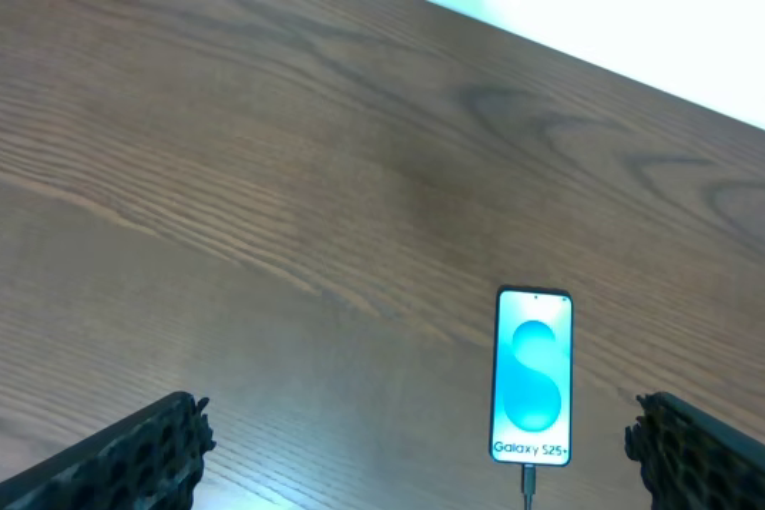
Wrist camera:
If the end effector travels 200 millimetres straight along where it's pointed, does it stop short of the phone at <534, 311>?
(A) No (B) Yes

B

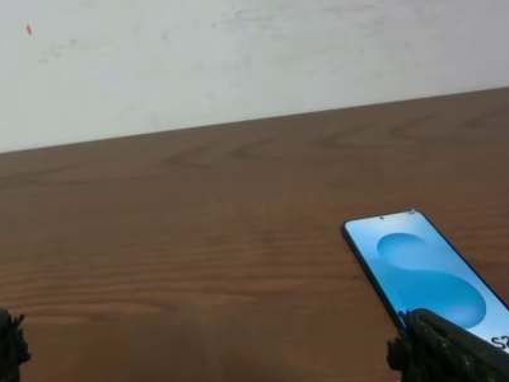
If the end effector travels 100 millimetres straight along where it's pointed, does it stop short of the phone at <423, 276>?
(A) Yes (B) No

A

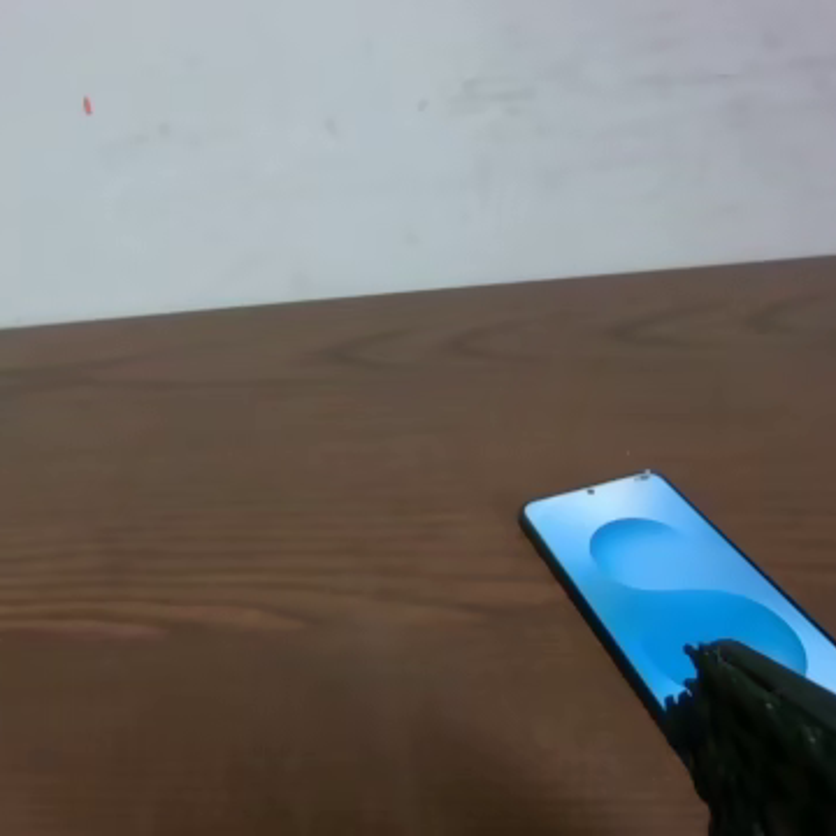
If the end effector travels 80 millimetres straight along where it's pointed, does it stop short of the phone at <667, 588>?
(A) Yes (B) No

A

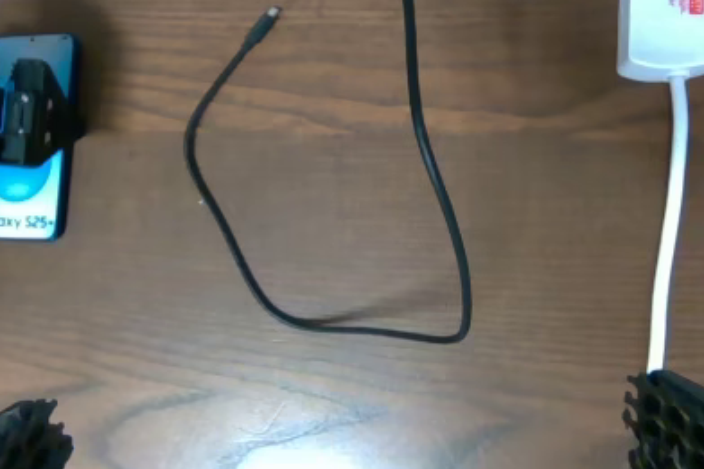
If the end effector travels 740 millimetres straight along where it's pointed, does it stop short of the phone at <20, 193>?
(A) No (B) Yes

A

